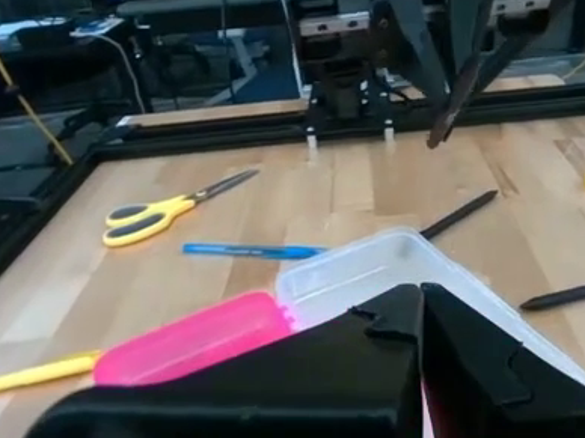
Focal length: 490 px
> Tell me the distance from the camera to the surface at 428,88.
28.5 centimetres
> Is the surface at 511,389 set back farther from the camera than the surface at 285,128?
no
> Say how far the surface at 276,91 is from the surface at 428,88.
186.3 centimetres
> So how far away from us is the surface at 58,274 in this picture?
52.0 centimetres
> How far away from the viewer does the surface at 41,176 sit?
295.1 centimetres
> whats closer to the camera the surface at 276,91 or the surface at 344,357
the surface at 344,357
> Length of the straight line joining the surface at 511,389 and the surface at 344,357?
2.2 centimetres
